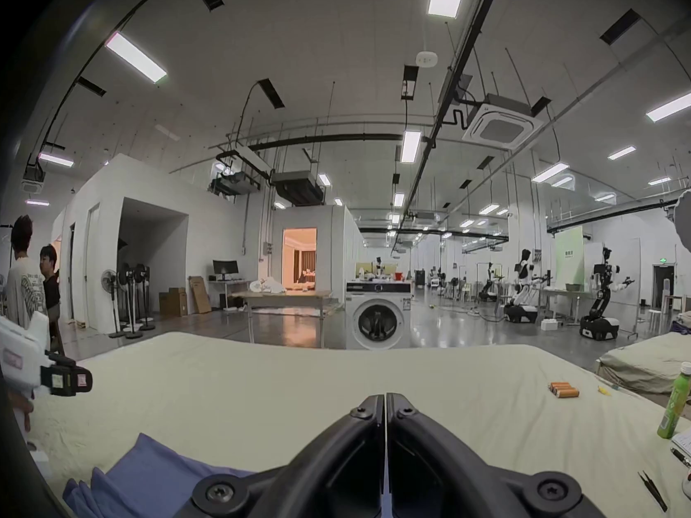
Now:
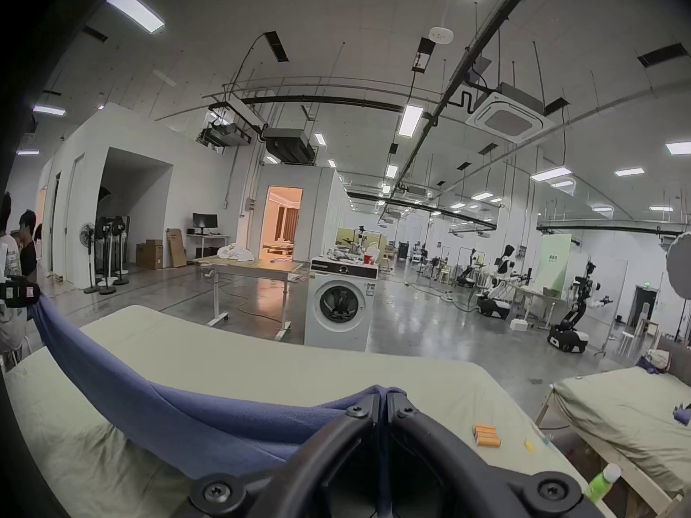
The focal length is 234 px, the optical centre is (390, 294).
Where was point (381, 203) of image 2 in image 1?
[392, 234]
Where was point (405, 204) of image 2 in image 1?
[415, 232]
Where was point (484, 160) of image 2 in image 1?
[484, 174]
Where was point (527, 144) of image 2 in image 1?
[521, 149]
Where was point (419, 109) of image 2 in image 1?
[417, 134]
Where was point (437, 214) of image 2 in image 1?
[448, 236]
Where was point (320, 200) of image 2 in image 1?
[335, 237]
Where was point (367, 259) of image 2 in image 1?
[398, 276]
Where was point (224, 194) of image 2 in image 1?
[240, 240]
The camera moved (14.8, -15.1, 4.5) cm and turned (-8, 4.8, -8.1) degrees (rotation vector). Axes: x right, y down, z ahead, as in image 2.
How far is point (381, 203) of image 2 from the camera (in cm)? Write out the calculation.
In image 1: (392, 234)
Lens distortion: small
With the camera's turn undone = (392, 234) rotated by (8, -4.8, 8.1) degrees = (383, 197)
Disparity in y = 197 − 203 = -6 px, too small to triangulate
Depth ≈ 807.6 cm
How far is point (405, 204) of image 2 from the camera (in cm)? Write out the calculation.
In image 1: (415, 232)
Lens distortion: small
With the camera's turn undone = (415, 232) rotated by (8, -4.8, 8.1) degrees = (407, 199)
Disparity in y = 199 − 204 = -5 px, too small to triangulate
Depth ≈ 781.2 cm
